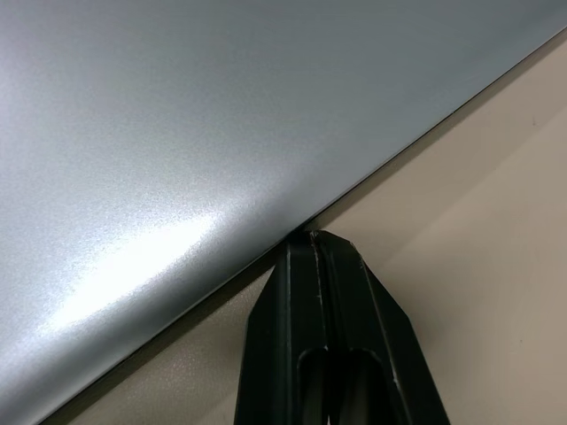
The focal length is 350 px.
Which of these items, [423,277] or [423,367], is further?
[423,277]

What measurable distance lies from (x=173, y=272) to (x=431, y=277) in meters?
0.075

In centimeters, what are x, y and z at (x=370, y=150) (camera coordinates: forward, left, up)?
(9.7, -2.5, 1.7)

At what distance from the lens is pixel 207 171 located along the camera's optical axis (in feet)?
0.291

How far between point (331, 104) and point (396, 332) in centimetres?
6.3

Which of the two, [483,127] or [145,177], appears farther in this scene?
[483,127]

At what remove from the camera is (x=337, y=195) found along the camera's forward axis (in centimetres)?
9.3

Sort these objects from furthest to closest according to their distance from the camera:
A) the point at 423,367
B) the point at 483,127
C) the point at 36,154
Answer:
the point at 483,127, the point at 36,154, the point at 423,367

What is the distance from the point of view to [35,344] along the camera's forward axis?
7.6 cm

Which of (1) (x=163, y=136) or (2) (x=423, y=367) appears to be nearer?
(2) (x=423, y=367)

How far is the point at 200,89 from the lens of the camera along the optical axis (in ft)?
0.307

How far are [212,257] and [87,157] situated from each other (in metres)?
0.041

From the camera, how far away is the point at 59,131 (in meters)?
0.087

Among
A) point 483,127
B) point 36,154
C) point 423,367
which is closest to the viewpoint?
point 423,367

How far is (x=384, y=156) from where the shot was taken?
9.8 cm

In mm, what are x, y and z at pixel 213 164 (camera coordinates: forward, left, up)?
(89, 18, 12)

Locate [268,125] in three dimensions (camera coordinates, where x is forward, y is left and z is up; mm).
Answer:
(94, 4, 23)

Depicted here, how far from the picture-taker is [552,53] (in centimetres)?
12.4

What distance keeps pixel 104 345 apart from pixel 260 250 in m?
0.041

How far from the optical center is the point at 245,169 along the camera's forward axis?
9.0 centimetres

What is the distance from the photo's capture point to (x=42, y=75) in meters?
0.090

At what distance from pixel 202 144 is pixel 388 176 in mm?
55

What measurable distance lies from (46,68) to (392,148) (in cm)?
9.6
